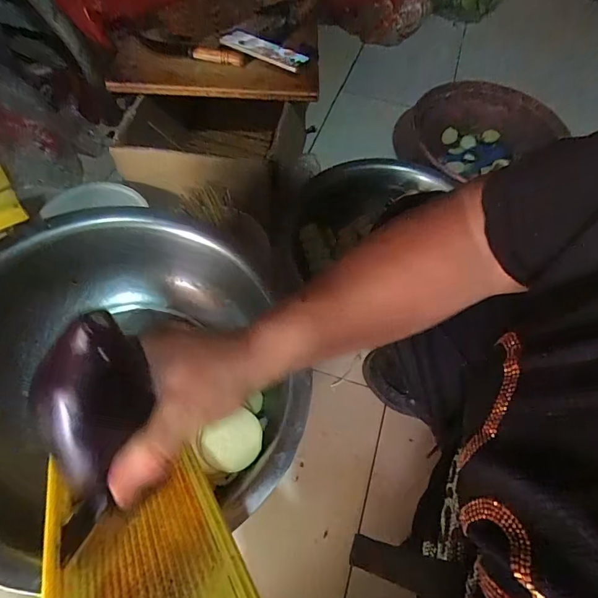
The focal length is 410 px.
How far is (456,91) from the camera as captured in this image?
96.4 centimetres

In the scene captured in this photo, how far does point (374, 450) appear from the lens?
0.693 meters

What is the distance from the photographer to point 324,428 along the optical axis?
70.2 centimetres

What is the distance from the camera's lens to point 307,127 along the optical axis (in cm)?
107.6

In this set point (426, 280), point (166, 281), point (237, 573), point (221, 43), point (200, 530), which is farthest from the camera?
point (221, 43)

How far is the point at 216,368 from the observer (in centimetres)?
27.1

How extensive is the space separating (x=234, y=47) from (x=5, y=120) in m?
0.452

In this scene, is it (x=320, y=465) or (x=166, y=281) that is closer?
(x=166, y=281)

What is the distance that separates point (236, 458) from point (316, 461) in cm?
33.9

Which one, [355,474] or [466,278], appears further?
[355,474]

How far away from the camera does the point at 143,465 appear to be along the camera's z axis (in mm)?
243

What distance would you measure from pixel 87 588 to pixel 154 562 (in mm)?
35

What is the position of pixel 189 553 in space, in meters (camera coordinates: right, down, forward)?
(-0.061, 0.143, 0.232)

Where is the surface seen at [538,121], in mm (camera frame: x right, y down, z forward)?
(582, -433, 1007)

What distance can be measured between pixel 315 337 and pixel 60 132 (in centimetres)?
93.8

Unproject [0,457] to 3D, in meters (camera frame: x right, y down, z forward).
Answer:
(-0.272, 0.144, 0.376)

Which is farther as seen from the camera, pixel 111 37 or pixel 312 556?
pixel 111 37

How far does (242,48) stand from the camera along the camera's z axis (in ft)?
2.455

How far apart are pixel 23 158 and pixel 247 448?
0.773m

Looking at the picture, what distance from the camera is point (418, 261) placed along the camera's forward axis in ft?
0.939

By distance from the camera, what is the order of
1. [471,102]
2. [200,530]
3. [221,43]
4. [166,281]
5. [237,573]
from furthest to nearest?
[471,102] → [221,43] → [166,281] → [200,530] → [237,573]

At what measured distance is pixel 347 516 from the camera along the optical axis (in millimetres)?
637
